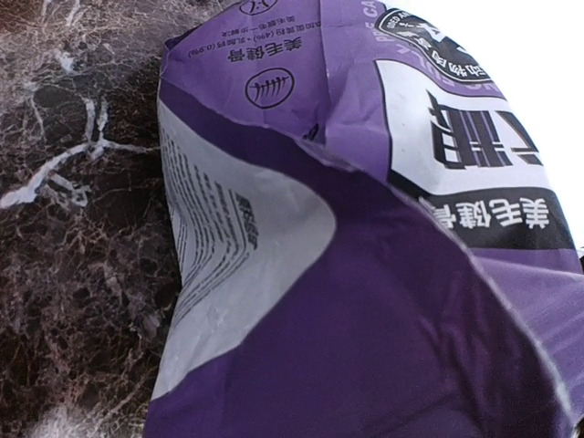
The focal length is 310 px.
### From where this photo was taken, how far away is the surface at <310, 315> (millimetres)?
61

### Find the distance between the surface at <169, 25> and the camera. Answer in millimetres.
181

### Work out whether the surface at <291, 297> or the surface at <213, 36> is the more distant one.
surface at <213, 36>

